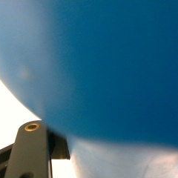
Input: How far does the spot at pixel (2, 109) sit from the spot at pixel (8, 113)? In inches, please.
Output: 0.5 inches
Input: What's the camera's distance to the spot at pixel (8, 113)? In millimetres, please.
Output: 204 millimetres
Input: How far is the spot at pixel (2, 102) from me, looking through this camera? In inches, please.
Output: 8.6 inches
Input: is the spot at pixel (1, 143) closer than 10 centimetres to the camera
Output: No
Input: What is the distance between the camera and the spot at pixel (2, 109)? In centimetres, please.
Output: 21.0 centimetres
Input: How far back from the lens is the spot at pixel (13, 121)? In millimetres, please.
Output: 194 millimetres
